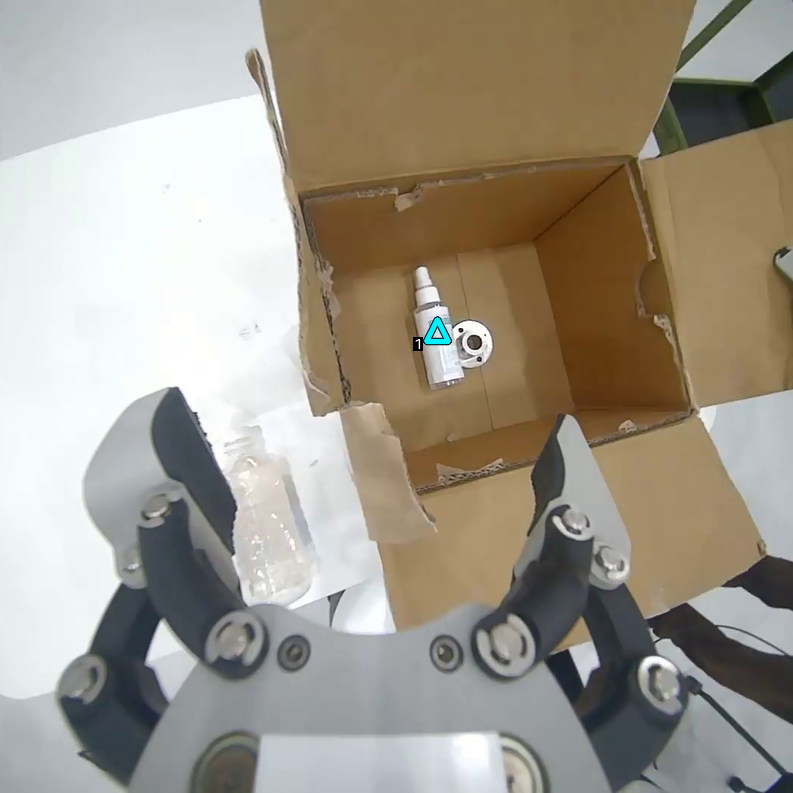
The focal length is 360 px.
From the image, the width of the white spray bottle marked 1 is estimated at four centimetres.
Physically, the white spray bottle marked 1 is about fourteen centimetres in length.
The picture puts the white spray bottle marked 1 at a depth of thirty-nine centimetres.
